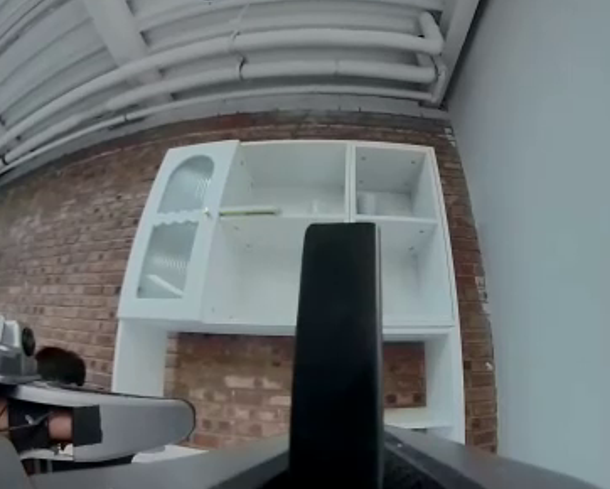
- straight-line distance the surface at (283, 115) to the surface at (555, 422): 1.836 metres.
- the surface at (358, 373) z-depth: 0.069 metres.
- camera-to-surface at (349, 69) distance: 1.175 metres.
- est. distance the surface at (509, 86) to the surface at (524, 268): 0.742 metres.
- direct distance the surface at (349, 69)–the surface at (199, 137): 0.892 metres.
- deeper of the surface at (283, 115) and the surface at (509, 86): The surface at (283, 115).
- the surface at (524, 268) distance from lens: 0.662 metres.
- the surface at (199, 137)/the surface at (555, 422) closer to camera: The surface at (555, 422).
